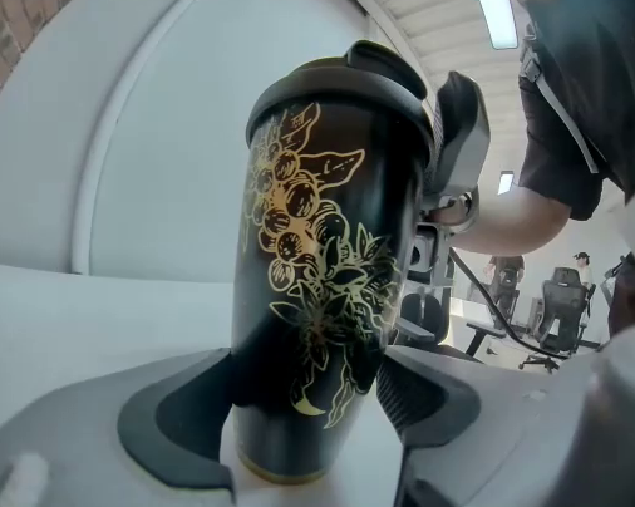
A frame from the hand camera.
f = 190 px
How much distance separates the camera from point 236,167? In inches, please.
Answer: Approx. 19.2 in.
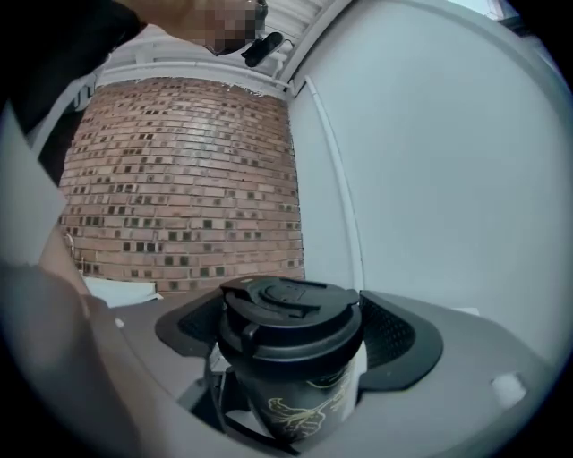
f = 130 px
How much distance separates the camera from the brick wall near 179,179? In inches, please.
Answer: Approx. 23.2 in.
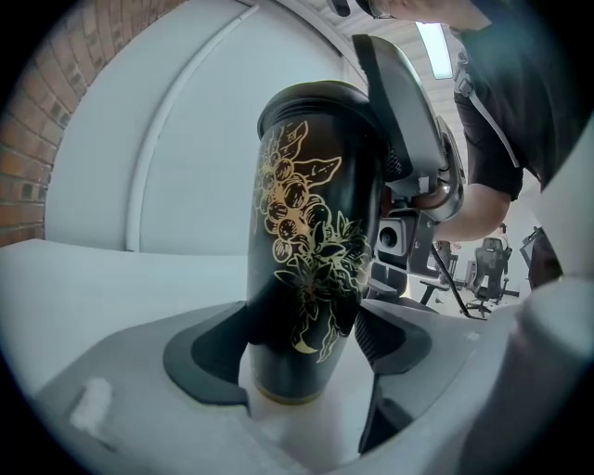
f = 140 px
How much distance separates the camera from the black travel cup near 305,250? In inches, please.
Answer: Approx. 2.8 in.
